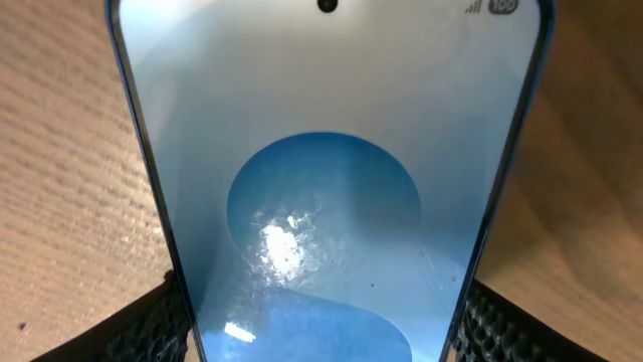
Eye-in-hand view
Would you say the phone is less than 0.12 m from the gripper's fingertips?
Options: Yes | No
Yes
